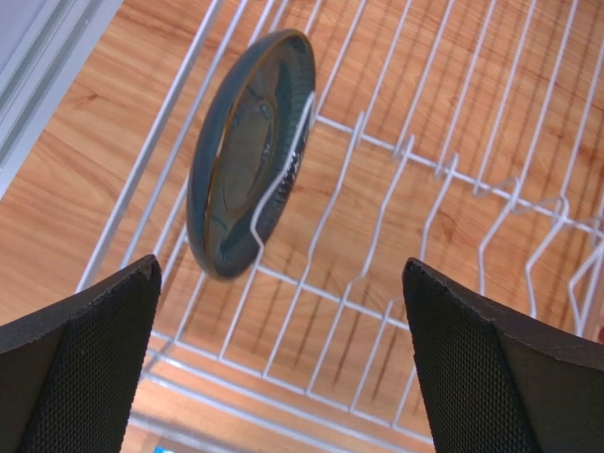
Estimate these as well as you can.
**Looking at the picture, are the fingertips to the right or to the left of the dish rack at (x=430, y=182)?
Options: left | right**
left

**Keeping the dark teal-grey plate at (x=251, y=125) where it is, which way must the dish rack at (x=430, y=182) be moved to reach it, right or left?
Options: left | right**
left

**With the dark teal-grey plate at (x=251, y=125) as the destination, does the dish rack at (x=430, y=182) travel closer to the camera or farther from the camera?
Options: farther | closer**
closer

